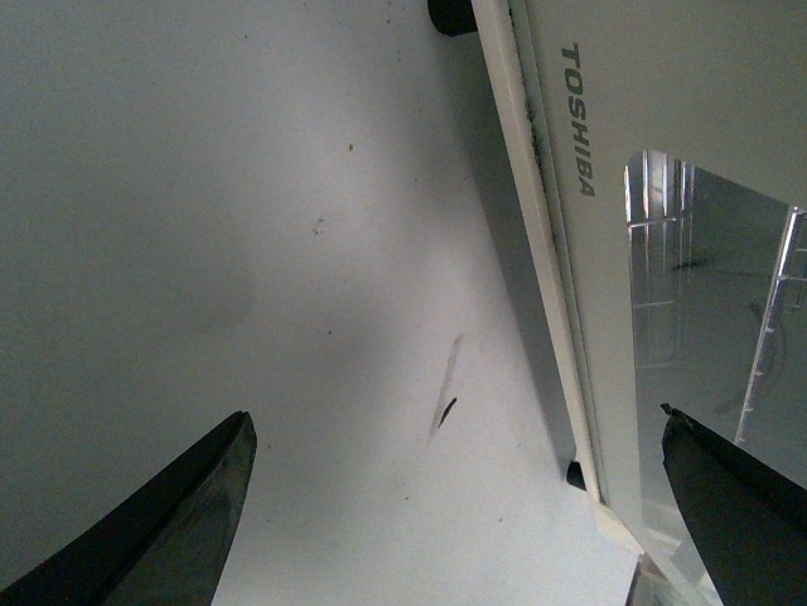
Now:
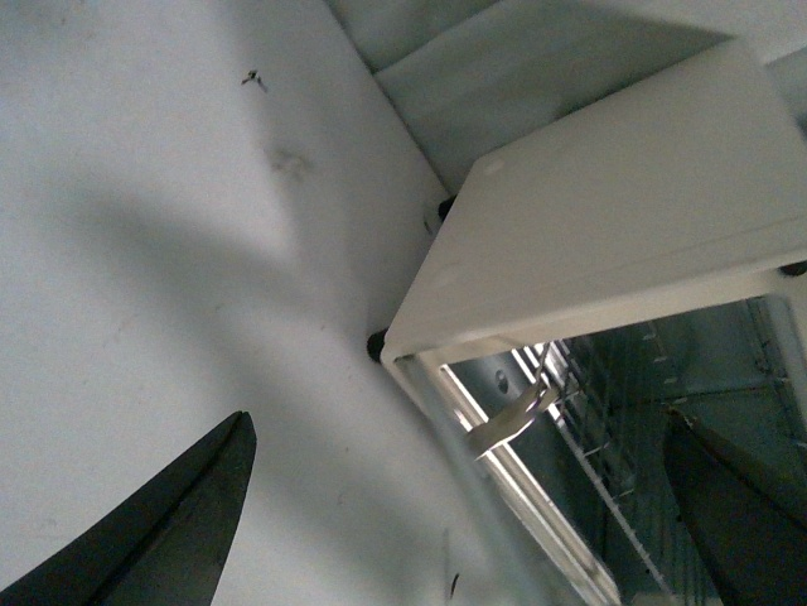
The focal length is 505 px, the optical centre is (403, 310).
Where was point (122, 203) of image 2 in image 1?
out of view
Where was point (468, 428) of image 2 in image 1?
moved
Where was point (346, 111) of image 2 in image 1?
out of view
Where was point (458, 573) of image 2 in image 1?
[455, 398]
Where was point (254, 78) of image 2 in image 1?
out of view
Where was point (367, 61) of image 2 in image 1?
out of view
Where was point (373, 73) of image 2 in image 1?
out of view
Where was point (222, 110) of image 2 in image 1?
out of view
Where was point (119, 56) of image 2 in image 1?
out of view
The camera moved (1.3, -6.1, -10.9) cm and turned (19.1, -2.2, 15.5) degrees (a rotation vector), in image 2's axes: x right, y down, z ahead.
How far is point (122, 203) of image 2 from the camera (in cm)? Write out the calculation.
In image 1: out of view, so can't triangulate
Estimated depth ≈ 19.2 cm
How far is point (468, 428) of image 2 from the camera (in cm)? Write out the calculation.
In image 1: it moved, so can't triangulate
Estimated depth ≈ 25.7 cm
